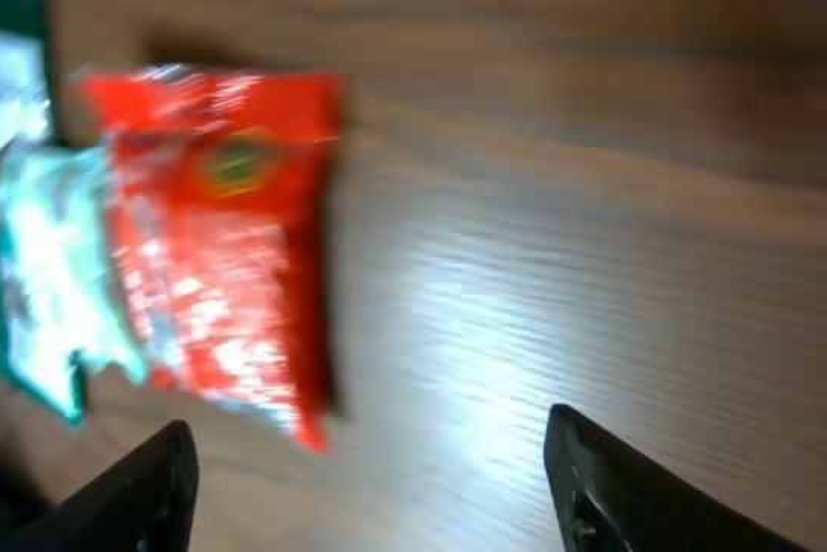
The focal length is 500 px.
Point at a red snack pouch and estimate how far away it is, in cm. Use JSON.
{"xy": [221, 135], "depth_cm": 19.7}
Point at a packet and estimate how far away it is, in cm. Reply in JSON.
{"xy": [68, 328], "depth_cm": 29.8}
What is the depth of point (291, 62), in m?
0.188
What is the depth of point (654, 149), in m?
0.141
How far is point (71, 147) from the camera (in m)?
0.270
